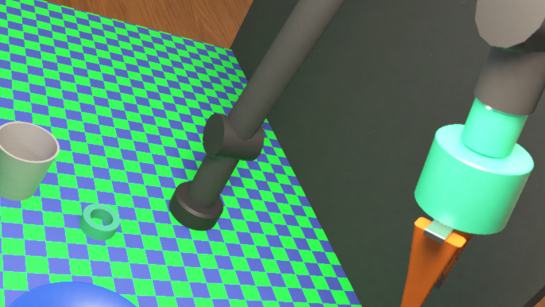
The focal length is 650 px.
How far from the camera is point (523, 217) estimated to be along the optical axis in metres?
0.81

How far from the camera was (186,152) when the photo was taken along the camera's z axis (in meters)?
1.13

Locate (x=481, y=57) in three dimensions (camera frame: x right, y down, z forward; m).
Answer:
(0.282, -0.130, 0.901)

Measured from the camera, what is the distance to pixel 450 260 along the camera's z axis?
0.53m

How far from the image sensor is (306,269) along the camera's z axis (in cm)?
103.2

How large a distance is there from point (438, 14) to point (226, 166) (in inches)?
15.24

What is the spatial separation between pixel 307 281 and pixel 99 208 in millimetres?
339

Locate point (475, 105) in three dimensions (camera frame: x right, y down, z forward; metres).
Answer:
(0.158, -0.037, 0.517)

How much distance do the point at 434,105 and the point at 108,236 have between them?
1.638ft

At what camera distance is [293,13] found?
2.626 feet

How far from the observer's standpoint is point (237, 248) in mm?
994

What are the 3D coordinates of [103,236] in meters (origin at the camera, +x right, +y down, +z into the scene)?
(-0.228, 0.112, 0.871)

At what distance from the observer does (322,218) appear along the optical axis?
1144 mm

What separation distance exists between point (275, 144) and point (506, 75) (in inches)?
32.36

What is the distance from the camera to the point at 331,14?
787 millimetres

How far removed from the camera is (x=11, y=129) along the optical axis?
2.803 ft
